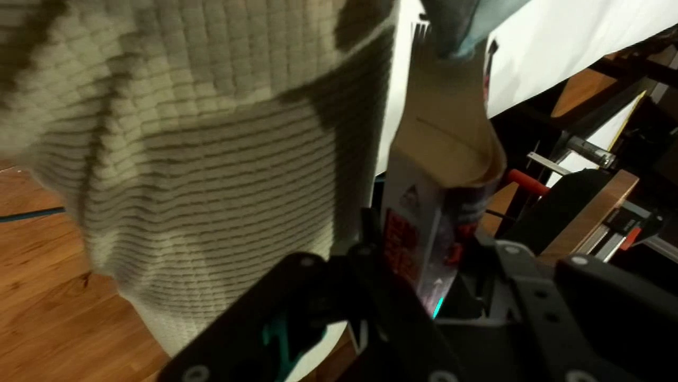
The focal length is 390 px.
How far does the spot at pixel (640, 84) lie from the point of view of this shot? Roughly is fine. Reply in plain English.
From the lens, the spot at pixel (640, 84) is about 1.74 meters away.
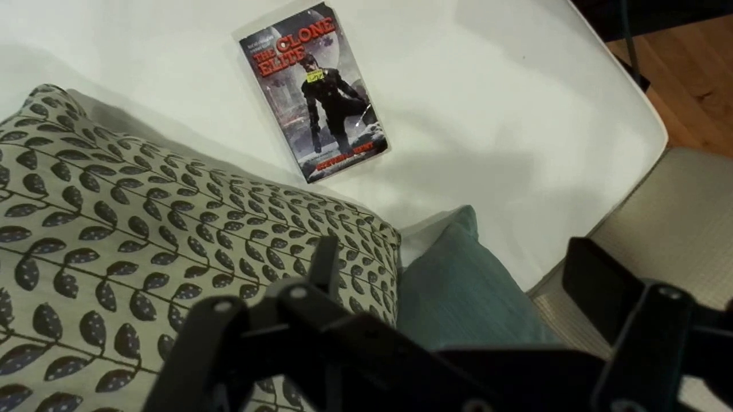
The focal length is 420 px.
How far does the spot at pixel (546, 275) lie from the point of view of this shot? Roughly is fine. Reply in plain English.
From the lens, the spot at pixel (546, 275) is about 0.62 meters away.
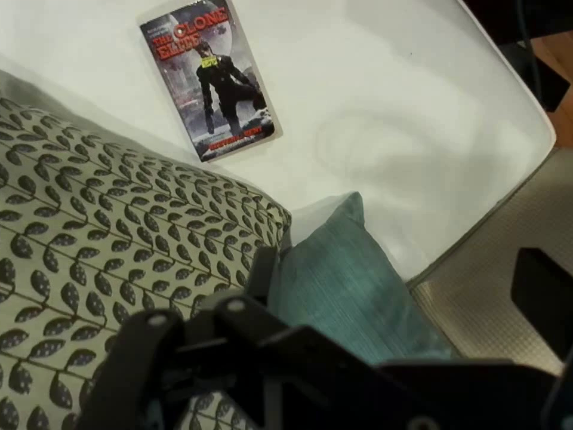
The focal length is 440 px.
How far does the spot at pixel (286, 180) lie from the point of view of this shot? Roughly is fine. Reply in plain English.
From the lens, the spot at pixel (286, 180) is about 0.61 meters away.
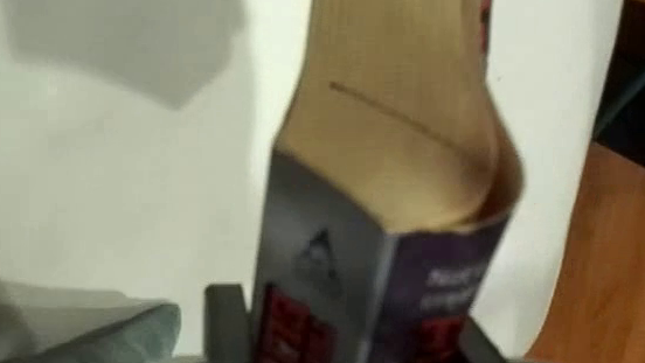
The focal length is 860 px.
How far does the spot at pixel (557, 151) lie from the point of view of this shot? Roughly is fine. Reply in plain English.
From the lens, the spot at pixel (557, 151) is about 0.51 meters away.
